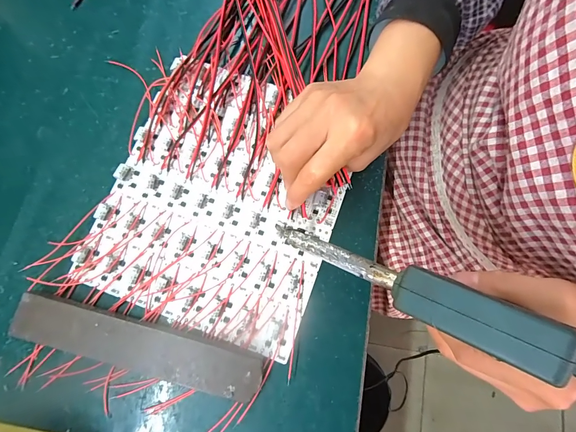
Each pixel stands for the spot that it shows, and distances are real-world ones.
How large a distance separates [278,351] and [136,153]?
224 millimetres

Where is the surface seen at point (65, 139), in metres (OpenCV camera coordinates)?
(-0.217, -0.074, 0.304)

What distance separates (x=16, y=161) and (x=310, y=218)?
0.931 ft

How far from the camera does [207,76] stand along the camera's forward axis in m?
0.309

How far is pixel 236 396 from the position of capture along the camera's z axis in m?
0.237

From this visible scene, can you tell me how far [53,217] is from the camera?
0.284 metres

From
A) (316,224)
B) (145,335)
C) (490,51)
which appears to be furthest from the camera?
(490,51)

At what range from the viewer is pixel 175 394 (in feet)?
0.825

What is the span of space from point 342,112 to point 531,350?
16.8 centimetres

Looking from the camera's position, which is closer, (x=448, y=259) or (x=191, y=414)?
(x=191, y=414)

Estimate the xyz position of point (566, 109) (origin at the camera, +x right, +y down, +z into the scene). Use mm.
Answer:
(156, -60, 175)

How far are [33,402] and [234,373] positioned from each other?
0.541 ft

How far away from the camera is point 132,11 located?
339 mm

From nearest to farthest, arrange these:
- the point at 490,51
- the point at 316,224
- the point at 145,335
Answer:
the point at 145,335 < the point at 316,224 < the point at 490,51

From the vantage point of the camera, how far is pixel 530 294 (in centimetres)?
19.2

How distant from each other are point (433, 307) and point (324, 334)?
0.395ft

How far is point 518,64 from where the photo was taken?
20.3 cm

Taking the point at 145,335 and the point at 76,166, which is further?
the point at 76,166

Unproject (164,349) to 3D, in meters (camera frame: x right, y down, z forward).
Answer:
(-0.096, 0.104, 0.242)

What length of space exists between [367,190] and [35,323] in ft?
0.976

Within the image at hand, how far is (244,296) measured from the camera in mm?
268

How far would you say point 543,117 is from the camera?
0.190m

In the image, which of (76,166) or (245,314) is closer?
(245,314)
